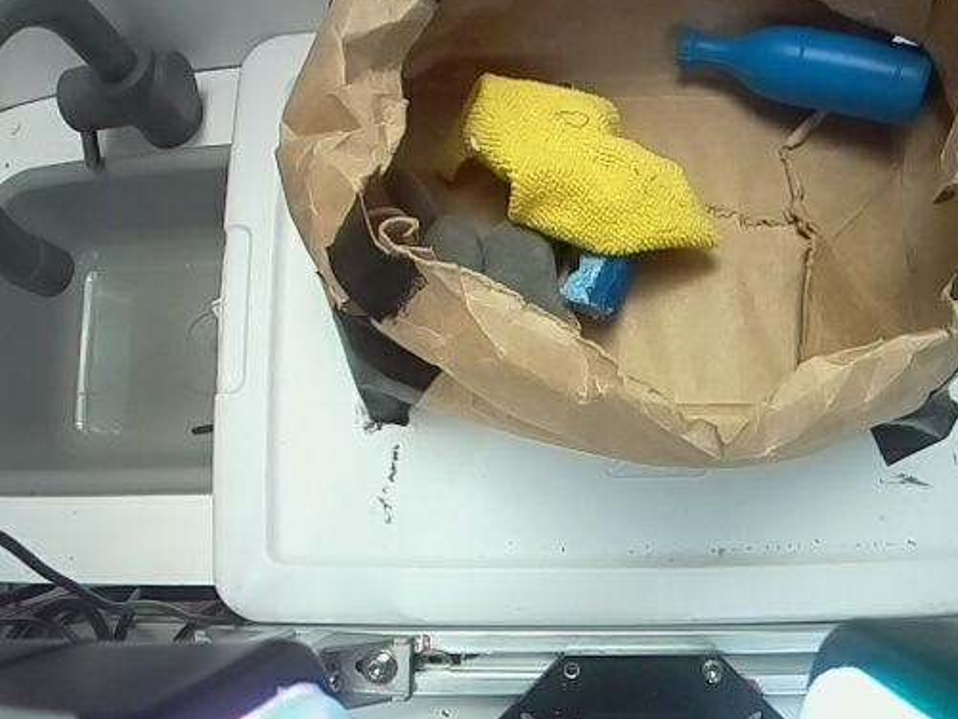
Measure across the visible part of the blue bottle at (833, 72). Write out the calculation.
True size ~ 11.3 cm
Endpoints: (680, 45), (928, 89)
Apparent size = sqrt((928 - 680)**2 + (89 - 45)**2) = 252 px
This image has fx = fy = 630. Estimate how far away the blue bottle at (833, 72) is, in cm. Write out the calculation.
Depth = focal length * true size / apparent size = 630 * 11.3 / 252 = 28.2 cm
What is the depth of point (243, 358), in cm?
30.6
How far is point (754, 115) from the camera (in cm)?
30.1
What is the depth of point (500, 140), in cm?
23.8
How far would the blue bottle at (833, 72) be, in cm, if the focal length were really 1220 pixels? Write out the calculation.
Depth = focal length * true size / apparent size = 1220 * 11.3 / 252 = 54.7 cm
